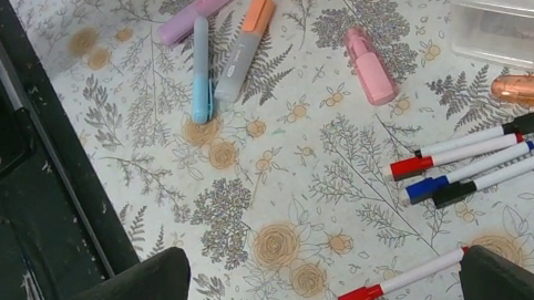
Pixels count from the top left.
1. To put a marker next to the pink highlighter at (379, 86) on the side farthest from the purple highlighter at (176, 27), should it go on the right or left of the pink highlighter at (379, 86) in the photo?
Right
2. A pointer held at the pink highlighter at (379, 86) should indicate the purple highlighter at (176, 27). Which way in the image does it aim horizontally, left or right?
Left
